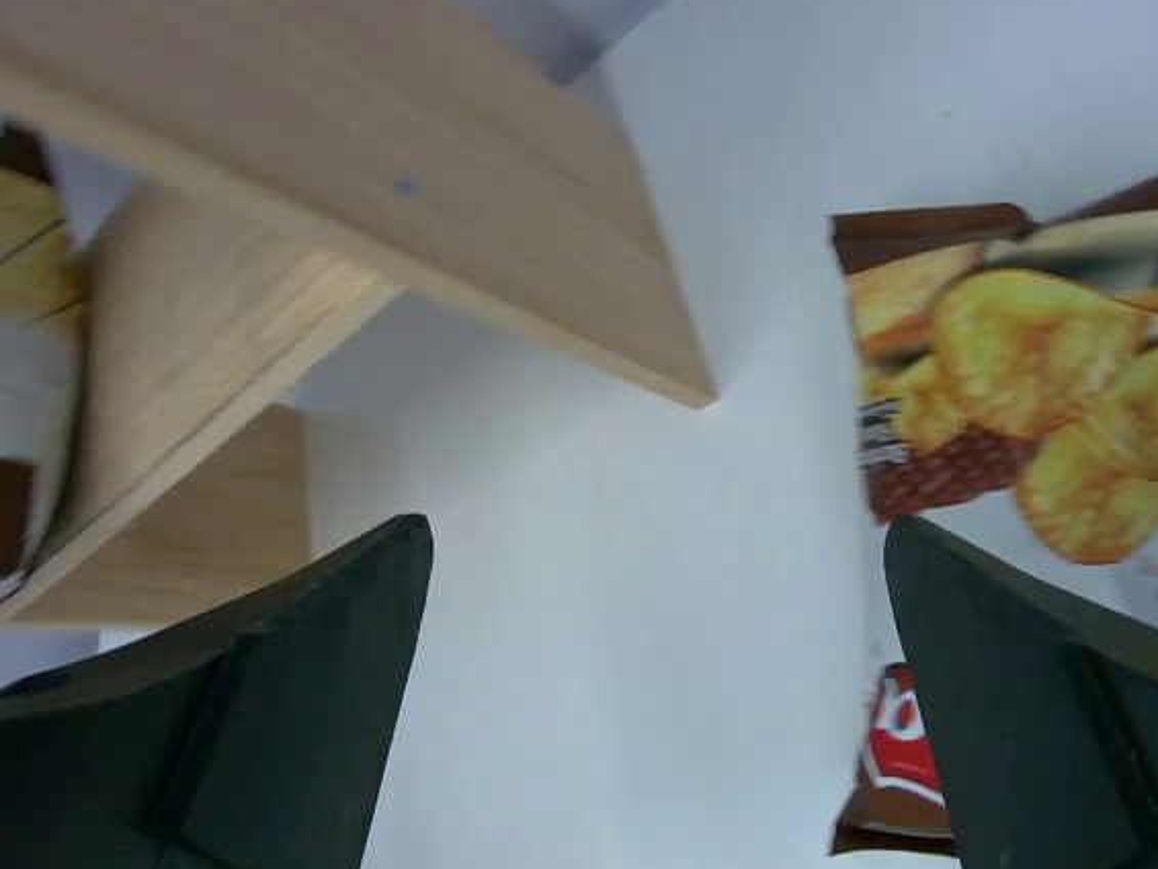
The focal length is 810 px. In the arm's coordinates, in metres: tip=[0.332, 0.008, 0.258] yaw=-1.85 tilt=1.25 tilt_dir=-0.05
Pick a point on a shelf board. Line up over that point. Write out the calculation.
Shelf board: pixel (216, 308)
Going straight down, the gripper lands at: (998, 612)
Gap right in the image ~ -0.266 m
Gap up in the image ~ 0.134 m
Image right, in the arm's axes = (cos(yaw), sin(yaw)) = (cos(-1.85), sin(-1.85)) = (-0.276, -0.961)
Image up, in the arm's axes = (-sin(yaw), cos(yaw)) = (0.961, -0.276)
Move = gap right * image right + gap up * image up = -0.266 * (-0.276, -0.961) + 0.134 * (0.961, -0.276) = (0.202, 0.219) m
New position = tip + move = (0.332, 0.008) + (0.202, 0.219) = (0.534, 0.227) m
Length of the move = sqrt(0.202**2 + 0.219**2) = 0.298 m
Lined up before moving (within 0.02 m)? 0.298 >= 0.02, so no
